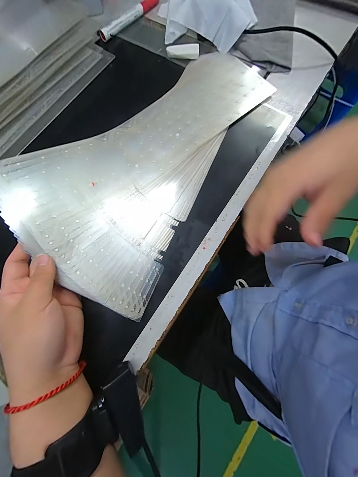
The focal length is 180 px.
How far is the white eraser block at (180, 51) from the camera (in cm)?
31.5
